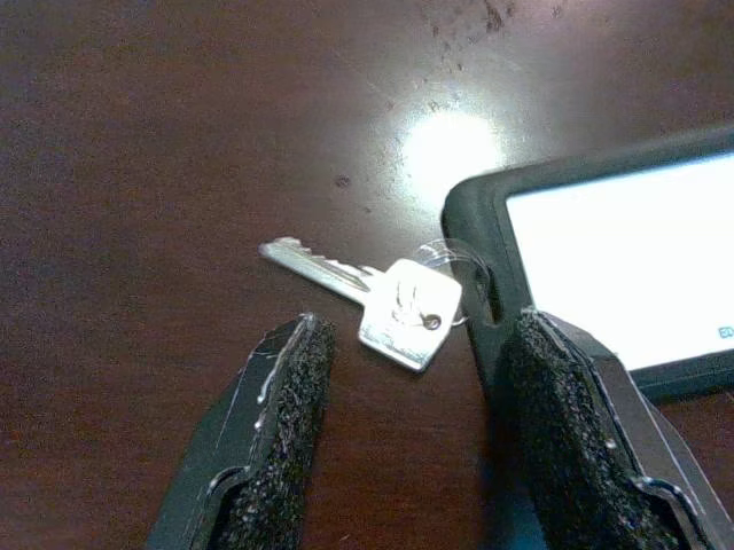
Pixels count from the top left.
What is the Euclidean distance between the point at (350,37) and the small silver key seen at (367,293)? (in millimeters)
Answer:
approximately 80 mm
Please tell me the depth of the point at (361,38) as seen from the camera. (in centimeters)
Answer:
approximately 14.1 cm
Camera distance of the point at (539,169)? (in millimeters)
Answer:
approximately 120 mm
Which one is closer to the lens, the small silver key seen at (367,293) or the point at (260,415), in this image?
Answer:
the point at (260,415)
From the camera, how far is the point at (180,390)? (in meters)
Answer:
approximately 0.112 m
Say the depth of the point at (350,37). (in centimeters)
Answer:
approximately 14.1 cm
